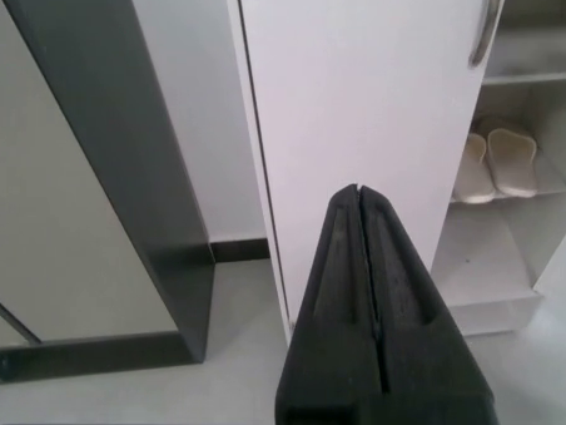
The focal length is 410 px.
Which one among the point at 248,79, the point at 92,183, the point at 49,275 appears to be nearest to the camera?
the point at 248,79

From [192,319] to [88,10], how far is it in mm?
528

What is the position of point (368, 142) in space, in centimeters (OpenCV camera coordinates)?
(9.8, -8.0, 46.7)

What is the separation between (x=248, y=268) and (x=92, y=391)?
1.295ft

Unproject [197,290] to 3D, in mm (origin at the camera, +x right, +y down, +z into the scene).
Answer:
(-170, 156, 853)

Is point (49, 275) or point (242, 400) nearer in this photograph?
point (49, 275)

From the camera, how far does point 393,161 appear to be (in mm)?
490

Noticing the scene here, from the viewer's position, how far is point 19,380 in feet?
2.857

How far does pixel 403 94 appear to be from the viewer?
426 millimetres

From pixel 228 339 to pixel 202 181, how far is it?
338 mm

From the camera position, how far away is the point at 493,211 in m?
0.876

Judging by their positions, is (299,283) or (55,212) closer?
(55,212)

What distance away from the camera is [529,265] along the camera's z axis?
75.6 cm

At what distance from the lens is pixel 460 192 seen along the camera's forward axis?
24.97 inches

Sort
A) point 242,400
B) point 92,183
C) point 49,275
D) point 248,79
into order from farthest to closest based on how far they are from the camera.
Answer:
point 242,400, point 49,275, point 92,183, point 248,79

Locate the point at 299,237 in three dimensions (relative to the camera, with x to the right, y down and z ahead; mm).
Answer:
(24, 35, 578)

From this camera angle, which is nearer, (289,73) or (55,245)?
(289,73)

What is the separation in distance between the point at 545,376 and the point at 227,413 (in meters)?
0.627

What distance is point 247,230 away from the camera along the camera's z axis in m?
0.976

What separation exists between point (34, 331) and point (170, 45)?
52.2 centimetres

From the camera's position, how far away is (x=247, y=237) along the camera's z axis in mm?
993

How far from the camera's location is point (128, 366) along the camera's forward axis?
0.850 metres

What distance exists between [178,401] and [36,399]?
0.906ft
